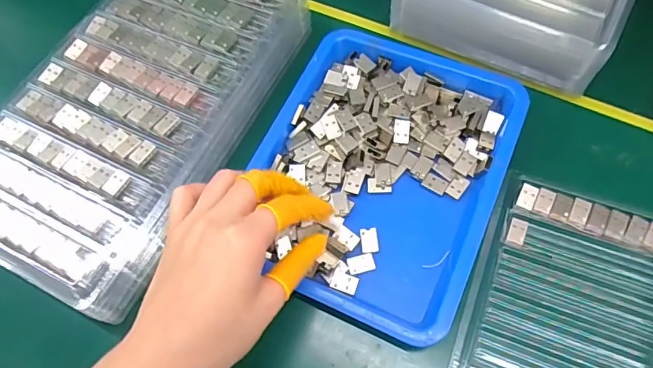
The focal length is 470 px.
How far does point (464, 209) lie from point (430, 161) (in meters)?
0.044

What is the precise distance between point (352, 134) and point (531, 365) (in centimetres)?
20.2

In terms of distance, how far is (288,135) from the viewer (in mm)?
367

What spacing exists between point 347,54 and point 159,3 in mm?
167

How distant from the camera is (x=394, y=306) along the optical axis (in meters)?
0.322

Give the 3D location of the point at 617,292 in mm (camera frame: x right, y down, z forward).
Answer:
(198, 73, 320)

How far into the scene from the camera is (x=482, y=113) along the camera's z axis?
0.366m

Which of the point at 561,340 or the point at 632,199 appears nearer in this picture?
the point at 561,340

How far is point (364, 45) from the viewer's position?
39.5cm

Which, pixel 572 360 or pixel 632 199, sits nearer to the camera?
pixel 572 360

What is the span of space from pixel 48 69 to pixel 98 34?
4.9 centimetres

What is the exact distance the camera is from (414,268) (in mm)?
333

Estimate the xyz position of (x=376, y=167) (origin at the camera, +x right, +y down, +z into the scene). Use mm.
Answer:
(38, -12, 357)

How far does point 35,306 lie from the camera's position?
1.249ft

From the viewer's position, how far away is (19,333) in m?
0.375

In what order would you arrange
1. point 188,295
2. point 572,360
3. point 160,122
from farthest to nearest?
point 160,122
point 572,360
point 188,295

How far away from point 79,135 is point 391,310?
0.856 feet

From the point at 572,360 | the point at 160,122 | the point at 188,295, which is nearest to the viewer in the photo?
the point at 188,295

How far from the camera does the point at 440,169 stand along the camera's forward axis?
35.5 cm

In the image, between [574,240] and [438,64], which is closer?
[574,240]

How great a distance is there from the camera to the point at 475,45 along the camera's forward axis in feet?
1.337

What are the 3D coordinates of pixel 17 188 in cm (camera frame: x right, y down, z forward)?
(-21.9, 0.3, 33.3)

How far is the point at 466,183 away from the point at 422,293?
0.292 ft
